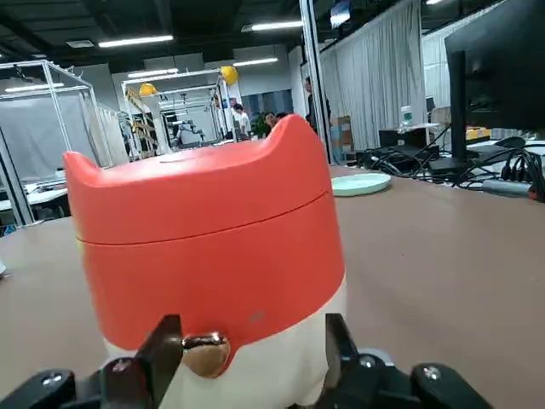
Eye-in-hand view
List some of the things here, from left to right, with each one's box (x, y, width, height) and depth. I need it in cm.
1. light green plate: [332, 174, 59, 23], 88.9 cm
2. white plastic bottle: [400, 106, 13, 27], 135.1 cm
3. black computer monitor: [445, 0, 100, 161], 86.0 cm

